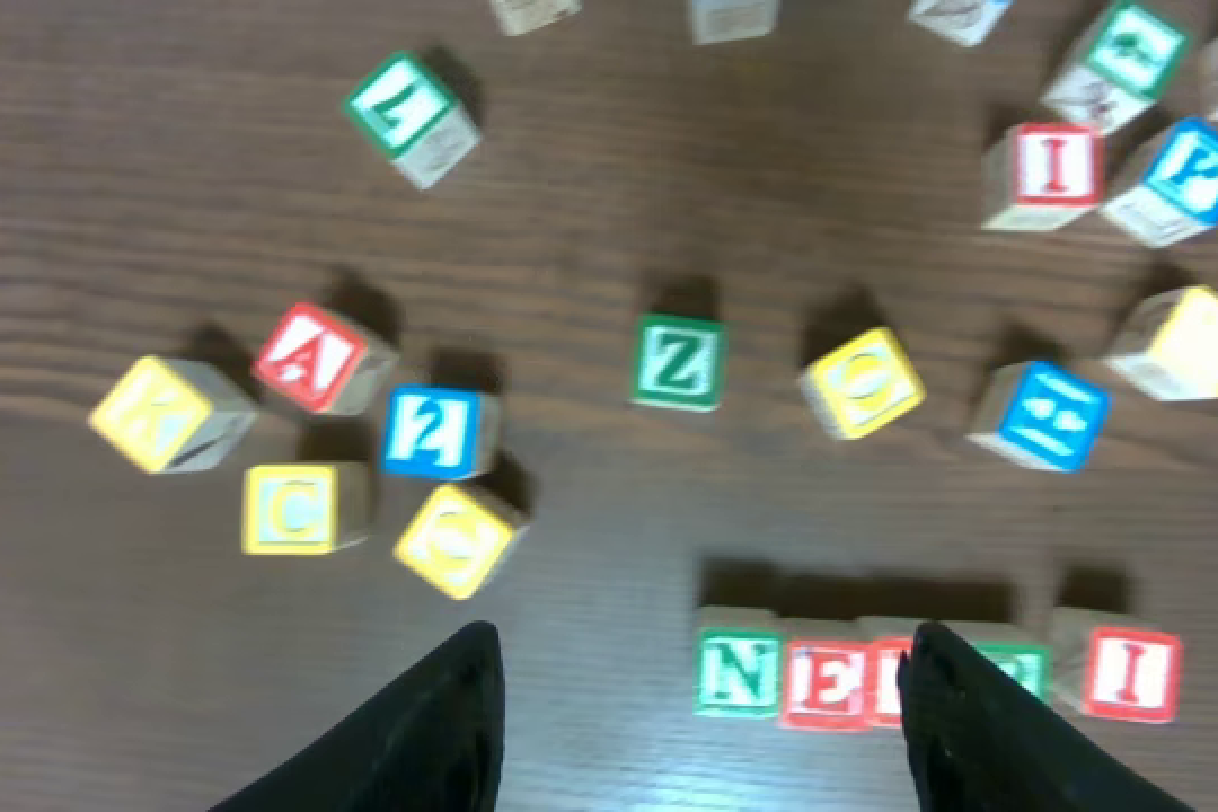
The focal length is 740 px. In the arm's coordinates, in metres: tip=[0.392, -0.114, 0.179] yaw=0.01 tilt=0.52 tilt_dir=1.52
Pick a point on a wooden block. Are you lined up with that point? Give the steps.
Wooden block: at (323, 362)
Going straight down, the gripper lands at: (678, 528)
Error right in the picture ≈ -0.122 m
Error up in the picture ≈ 0.058 m
Picture right, in the arm's axes = (cos(yaw), sin(yaw)) = (cos(0.01), sin(0.01)) = (1.000, 0.010)
Picture up, in the arm's axes = (-sin(yaw), cos(yaw)) = (-0.010, 1.000)
Move = error right · picture right + error up · picture up = -0.122 · (1.000, 0.010) + 0.058 · (-0.010, 1.000) = (-0.123, 0.057) m
New position = tip + move = (0.392, -0.114) + (-0.123, 0.057) = (0.269, -0.057) m
Length of the move = √((-0.123)² + 0.057²) = 0.136 m
Lined up (within 0.02 m)? 0.136 ≥ 0.02, so no
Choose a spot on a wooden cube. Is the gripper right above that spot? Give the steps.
Wooden cube: at (1185, 346)
Going straight down, the gripper lands at: (678, 528)
Error right in the picture ≈ 0.177 m
Error up in the picture ≈ 0.067 m
Picture right, in the arm's axes = (cos(yaw), sin(yaw)) = (cos(0.01), sin(0.01)) = (1.000, 0.010)
Picture up, in the arm's axes = (-sin(yaw), cos(yaw)) = (-0.010, 1.000)
Move = error right · picture right + error up · picture up = 0.177 · (1.000, 0.010) + 0.067 · (-0.010, 1.000) = (0.176, 0.069) m
New position = tip + move = (0.392, -0.114) + (0.176, 0.069) = (0.568, -0.045) m
Length of the move = √(0.176² + 0.069²) = 0.189 m
Lined up (within 0.02 m)? 0.189 ≥ 0.02, so no
